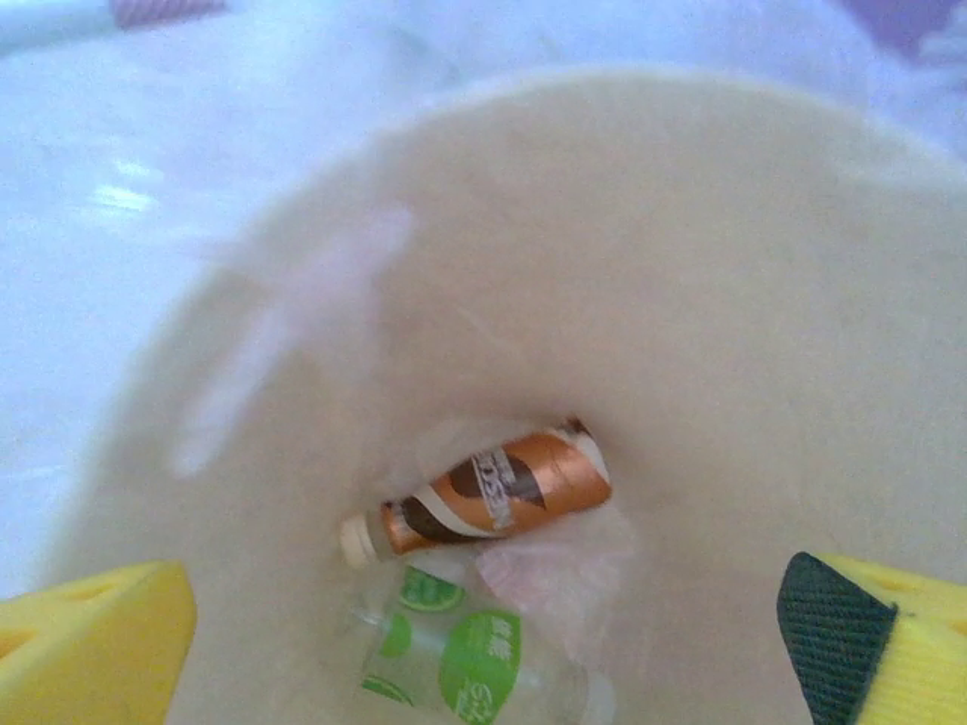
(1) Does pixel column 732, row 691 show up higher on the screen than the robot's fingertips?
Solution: no
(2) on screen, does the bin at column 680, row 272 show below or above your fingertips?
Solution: above
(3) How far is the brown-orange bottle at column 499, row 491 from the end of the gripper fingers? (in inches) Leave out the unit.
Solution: 10.2
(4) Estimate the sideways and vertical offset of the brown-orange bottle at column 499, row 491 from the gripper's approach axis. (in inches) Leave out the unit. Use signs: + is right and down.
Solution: 0.4, 5.8
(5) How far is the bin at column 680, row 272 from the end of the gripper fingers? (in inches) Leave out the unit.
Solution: 6.2
